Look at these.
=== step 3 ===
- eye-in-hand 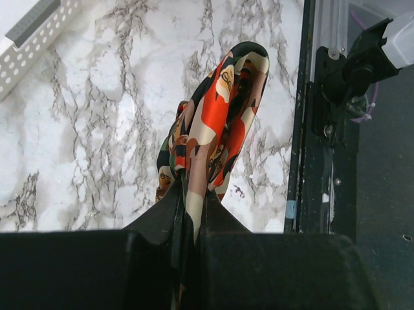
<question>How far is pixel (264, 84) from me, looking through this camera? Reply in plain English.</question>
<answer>Looking through the camera, pixel (264, 84) is about 11.6 cm away.</answer>
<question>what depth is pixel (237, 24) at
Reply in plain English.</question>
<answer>From the viewpoint of this photo, pixel (237, 24) is 48.0 cm away.</answer>
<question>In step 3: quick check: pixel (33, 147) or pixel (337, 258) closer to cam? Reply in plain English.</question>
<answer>Of pixel (33, 147) and pixel (337, 258), the one in front from the camera's view is pixel (337, 258).</answer>
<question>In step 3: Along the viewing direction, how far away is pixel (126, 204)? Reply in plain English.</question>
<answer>The distance between the camera and pixel (126, 204) comes out to 35.3 cm.</answer>
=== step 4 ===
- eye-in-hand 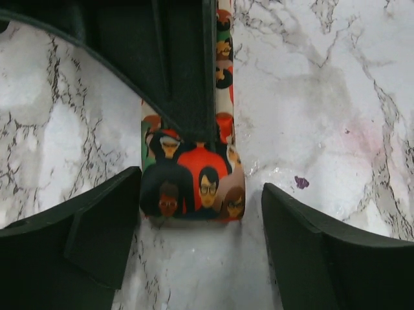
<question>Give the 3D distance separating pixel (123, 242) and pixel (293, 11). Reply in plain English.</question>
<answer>Measured point to point, pixel (123, 242) and pixel (293, 11) are 20.5 cm apart.</answer>
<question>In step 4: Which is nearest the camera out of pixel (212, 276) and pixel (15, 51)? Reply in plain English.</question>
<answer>Measured from the camera, the closer of pixel (212, 276) and pixel (15, 51) is pixel (212, 276).</answer>
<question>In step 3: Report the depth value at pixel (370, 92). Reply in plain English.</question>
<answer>Pixel (370, 92) appears at a camera distance of 55.5 cm.</answer>
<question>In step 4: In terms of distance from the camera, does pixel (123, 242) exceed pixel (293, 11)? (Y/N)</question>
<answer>N</answer>
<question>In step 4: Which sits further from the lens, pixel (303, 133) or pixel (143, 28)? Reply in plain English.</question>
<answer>Comparing how far pixel (143, 28) and pixel (303, 133) are from the camera, the farther is pixel (303, 133).</answer>
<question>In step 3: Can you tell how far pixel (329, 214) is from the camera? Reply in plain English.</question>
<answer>The range from the camera to pixel (329, 214) is 45.7 cm.</answer>
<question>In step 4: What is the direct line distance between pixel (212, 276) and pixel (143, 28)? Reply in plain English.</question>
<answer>The vector from pixel (212, 276) to pixel (143, 28) has a length of 13.3 cm.</answer>
